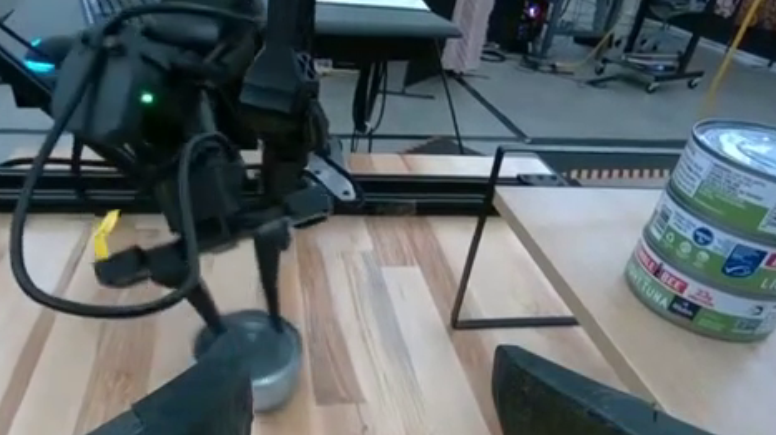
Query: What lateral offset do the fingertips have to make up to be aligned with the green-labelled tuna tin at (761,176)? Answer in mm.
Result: 192mm right
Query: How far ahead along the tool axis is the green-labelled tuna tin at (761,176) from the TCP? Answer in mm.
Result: 154mm
